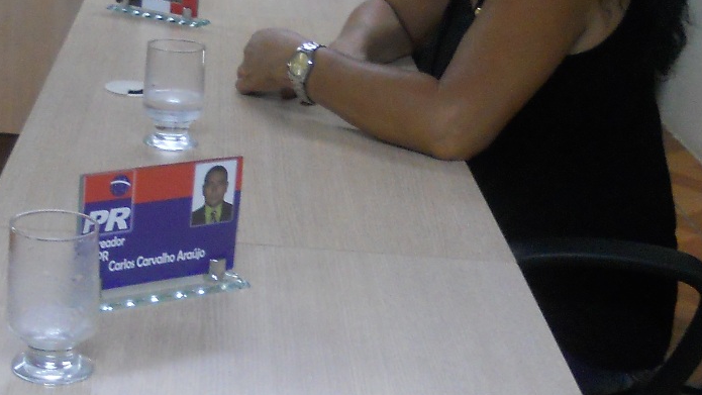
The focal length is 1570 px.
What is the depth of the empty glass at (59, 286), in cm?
124.4
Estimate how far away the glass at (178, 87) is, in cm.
188.2
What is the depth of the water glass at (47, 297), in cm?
124.4
